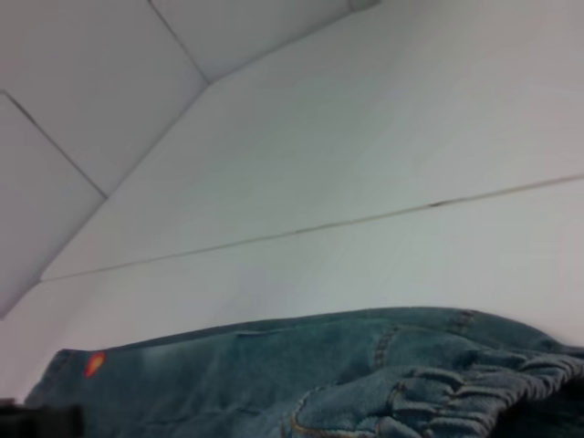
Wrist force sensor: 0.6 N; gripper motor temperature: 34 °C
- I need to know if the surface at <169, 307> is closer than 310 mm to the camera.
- no
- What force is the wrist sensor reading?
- The wrist force sensor is reading 0.6 N.
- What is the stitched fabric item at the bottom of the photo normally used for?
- Wearing as clothing
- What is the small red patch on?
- The small red patch is on the left part of the blue denim fabric.
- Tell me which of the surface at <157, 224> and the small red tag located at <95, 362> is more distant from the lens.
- the surface at <157, 224>
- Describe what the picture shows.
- A blue denim garment with a gathered elastic edge lies in front of plain white and pale grey panels with thin dark seams.
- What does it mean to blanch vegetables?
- Boil briefly, then cool quickly in ice water
